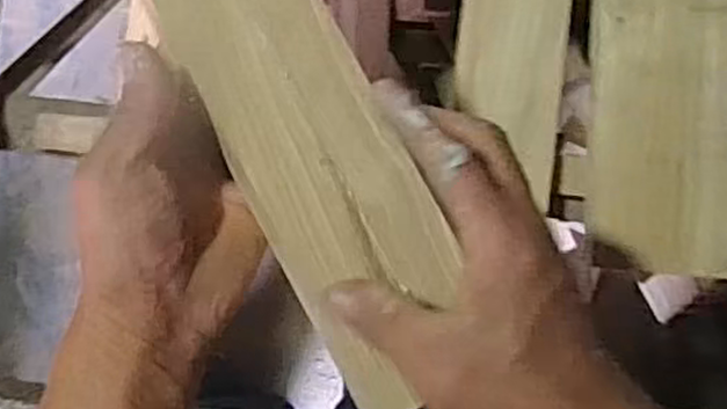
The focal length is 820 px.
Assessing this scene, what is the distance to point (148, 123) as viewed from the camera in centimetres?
35.3

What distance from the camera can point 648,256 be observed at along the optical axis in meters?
0.62

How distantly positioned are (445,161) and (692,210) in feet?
1.11

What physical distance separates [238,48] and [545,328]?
0.581ft

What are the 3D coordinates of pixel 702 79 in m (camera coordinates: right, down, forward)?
(0.237, -0.092, 0.610)

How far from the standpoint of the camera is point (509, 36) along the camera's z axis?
609mm

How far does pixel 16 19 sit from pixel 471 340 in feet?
4.13

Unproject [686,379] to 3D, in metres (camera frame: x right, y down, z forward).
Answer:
(0.485, 0.256, 1.377)

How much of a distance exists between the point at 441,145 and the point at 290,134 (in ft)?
0.25

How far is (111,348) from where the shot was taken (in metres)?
0.35

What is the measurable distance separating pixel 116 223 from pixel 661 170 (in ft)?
1.37

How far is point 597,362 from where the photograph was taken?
1.125ft

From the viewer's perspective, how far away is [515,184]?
36.3 cm

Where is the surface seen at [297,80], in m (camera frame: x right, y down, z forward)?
(-0.032, -0.058, 0.378)

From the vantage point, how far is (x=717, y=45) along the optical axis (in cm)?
60.6

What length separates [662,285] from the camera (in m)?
1.24

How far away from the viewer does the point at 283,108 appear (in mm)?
377
